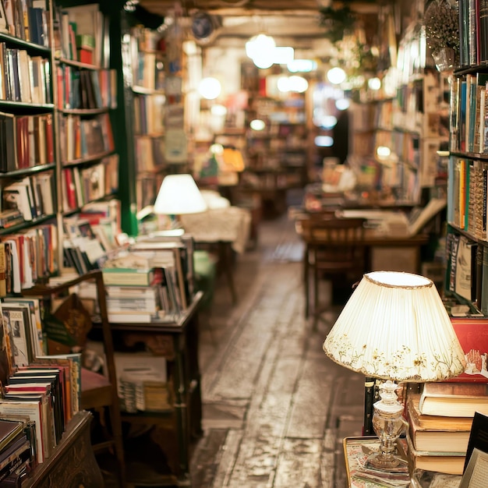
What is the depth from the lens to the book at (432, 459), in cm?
211.1
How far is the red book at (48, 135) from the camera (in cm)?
389.5
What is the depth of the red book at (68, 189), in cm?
431.2
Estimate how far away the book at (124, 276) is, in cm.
348.8
